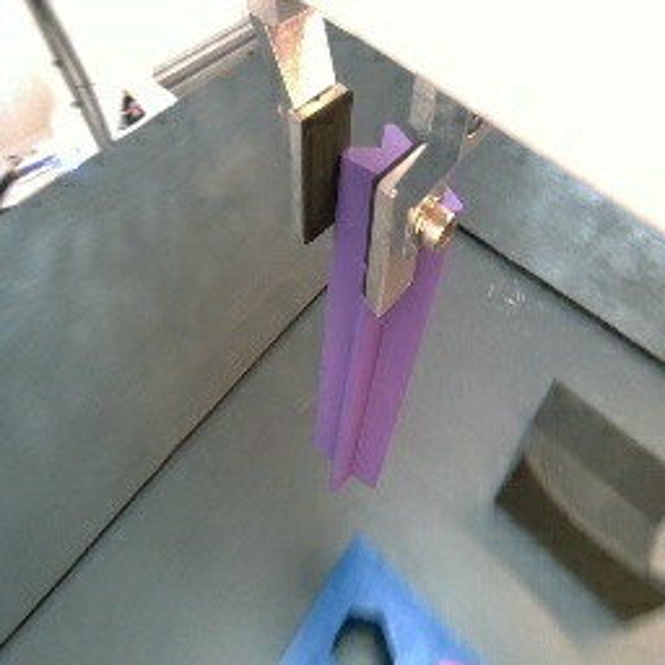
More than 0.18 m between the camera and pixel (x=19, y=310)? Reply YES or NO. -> YES
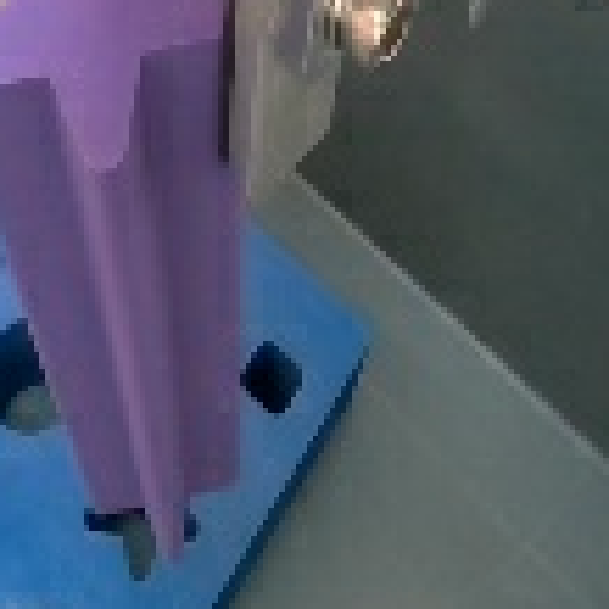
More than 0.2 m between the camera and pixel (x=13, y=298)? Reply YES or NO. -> YES
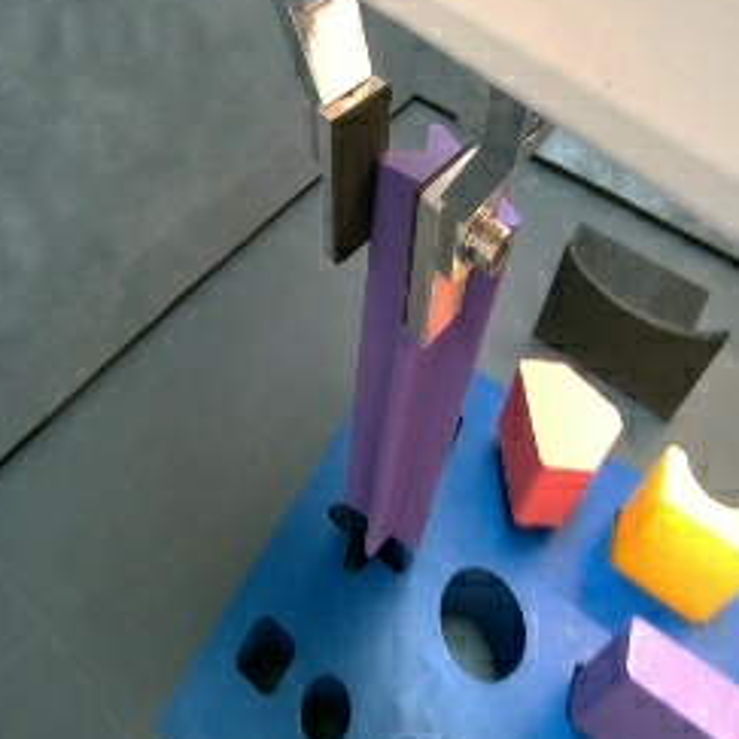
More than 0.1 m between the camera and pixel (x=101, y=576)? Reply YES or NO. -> YES
